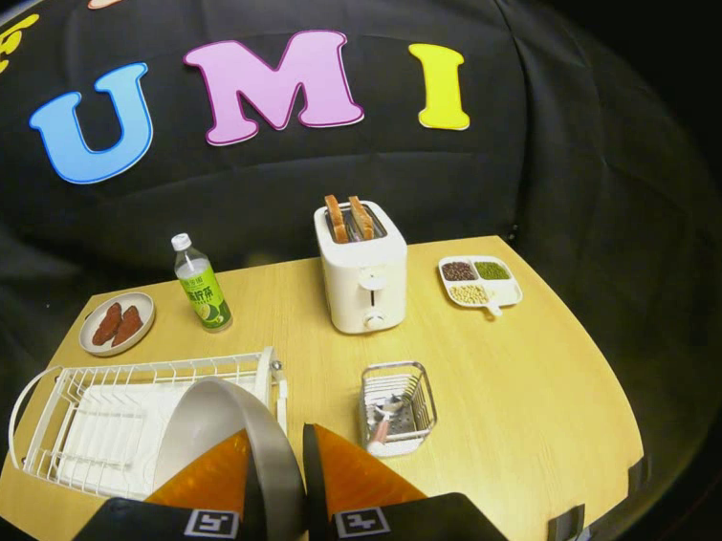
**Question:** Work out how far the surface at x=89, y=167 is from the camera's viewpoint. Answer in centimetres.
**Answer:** Relative to the camera, the surface at x=89, y=167 sits at a depth of 45.3 centimetres.

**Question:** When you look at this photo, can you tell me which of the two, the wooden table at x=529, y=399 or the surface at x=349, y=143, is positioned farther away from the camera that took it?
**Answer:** Of the wooden table at x=529, y=399 and the surface at x=349, y=143, the camera is farther from the surface at x=349, y=143.

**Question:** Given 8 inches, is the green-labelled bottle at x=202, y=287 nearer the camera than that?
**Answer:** No

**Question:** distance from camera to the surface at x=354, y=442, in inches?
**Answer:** The surface at x=354, y=442 sits 12.8 inches from the camera.

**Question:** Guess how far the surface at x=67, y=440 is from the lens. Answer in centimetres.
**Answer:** From where the picture was taken, the surface at x=67, y=440 is about 24.8 centimetres away.

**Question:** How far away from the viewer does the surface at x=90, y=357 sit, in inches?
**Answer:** From the viewpoint of this photo, the surface at x=90, y=357 is 16.3 inches away.

